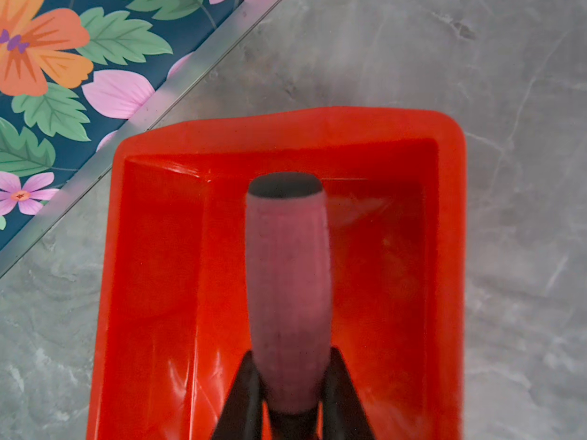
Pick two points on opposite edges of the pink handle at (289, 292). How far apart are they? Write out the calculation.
Actual size ≈ 1.9 cm
Opposite edges: (247, 295), (331, 291)
Apparent size = √((331 − 247)² + (295 − 291)²) = 84 px
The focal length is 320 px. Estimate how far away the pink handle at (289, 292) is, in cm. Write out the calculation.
Depth = focal length × actual size ÷ apparent size = 320 × 1.9 ÷ 84 = 7.2 cm
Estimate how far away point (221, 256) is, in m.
0.170
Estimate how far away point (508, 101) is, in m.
0.133
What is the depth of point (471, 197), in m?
0.134
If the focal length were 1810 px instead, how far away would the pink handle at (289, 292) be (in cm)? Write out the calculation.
Depth = focal length × actual size ÷ apparent size = 1810 × 1.9 ÷ 84 = 40.9 cm
